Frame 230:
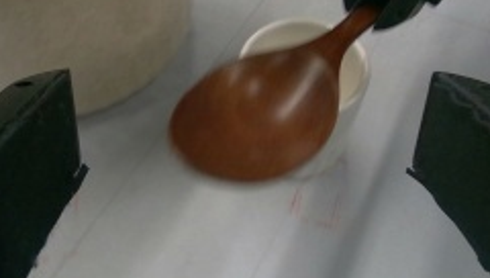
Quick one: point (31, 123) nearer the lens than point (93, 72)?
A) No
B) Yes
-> B) Yes
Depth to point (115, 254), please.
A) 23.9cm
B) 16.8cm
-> A) 23.9cm
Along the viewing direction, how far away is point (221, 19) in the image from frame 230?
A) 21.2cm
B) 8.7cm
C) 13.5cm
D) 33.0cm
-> D) 33.0cm
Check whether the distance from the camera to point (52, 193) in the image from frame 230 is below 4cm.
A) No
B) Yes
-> A) No
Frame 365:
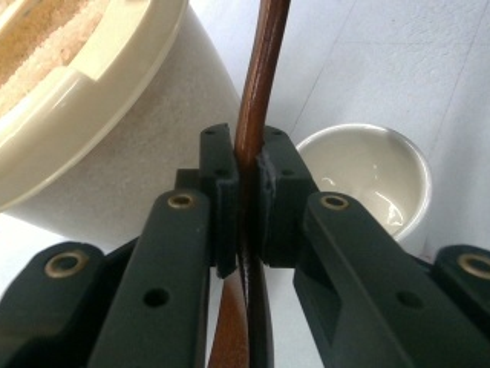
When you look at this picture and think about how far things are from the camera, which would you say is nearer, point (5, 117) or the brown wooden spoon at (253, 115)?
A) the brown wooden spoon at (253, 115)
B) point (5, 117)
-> A) the brown wooden spoon at (253, 115)
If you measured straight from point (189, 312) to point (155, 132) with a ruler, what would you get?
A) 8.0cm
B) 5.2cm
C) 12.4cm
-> C) 12.4cm
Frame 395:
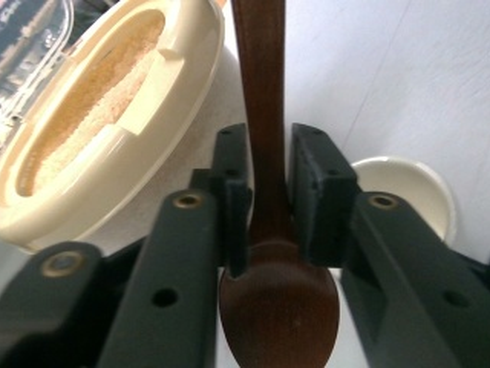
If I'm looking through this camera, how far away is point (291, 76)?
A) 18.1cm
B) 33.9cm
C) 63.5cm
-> B) 33.9cm
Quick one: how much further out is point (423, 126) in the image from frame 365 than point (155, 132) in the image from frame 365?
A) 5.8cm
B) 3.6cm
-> A) 5.8cm
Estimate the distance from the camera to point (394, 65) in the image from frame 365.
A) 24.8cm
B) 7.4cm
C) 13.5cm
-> A) 24.8cm
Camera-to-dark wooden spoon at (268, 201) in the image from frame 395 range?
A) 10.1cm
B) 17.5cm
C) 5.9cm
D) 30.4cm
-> A) 10.1cm
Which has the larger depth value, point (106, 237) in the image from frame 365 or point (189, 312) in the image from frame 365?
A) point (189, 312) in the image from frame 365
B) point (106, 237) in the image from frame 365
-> B) point (106, 237) in the image from frame 365
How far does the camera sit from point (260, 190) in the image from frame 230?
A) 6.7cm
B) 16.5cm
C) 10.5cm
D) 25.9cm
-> D) 25.9cm
